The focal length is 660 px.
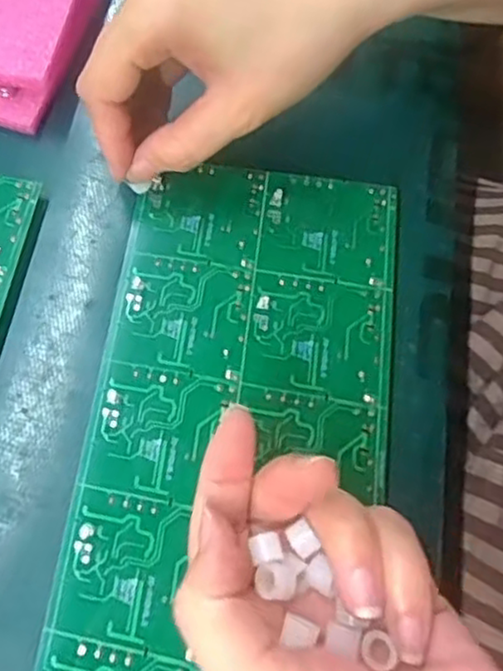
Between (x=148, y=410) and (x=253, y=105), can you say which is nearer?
(x=253, y=105)

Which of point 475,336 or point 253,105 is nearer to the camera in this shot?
point 253,105

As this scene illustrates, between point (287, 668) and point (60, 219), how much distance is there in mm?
191

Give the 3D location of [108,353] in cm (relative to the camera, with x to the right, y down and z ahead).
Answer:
(-5.7, 0.6, 26.5)

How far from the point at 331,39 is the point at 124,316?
132 millimetres

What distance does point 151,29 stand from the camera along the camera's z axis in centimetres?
21.3

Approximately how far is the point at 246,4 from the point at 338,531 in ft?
0.549

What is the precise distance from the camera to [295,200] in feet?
0.935

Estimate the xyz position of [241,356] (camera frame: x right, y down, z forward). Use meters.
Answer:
(-0.005, 0.006, 0.267)

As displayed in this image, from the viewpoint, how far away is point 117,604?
9.60 inches

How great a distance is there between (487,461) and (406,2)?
8.95 inches

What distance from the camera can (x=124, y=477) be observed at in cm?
25.3

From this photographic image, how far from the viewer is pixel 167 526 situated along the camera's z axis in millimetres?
251

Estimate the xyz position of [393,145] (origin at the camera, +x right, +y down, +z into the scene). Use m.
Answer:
(0.065, -0.088, 0.306)

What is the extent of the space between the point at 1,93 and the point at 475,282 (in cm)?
28.6

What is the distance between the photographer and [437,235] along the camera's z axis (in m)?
0.300

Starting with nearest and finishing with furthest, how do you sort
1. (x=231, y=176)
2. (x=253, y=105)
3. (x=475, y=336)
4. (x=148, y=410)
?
(x=253, y=105)
(x=148, y=410)
(x=231, y=176)
(x=475, y=336)

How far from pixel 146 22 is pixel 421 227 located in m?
0.149

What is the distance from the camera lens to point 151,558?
9.77 inches

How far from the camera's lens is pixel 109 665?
239 millimetres

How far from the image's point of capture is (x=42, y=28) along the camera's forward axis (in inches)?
10.87

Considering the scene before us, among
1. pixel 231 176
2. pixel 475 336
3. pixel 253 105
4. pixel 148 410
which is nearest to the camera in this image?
pixel 253 105

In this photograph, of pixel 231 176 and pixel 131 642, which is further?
pixel 231 176
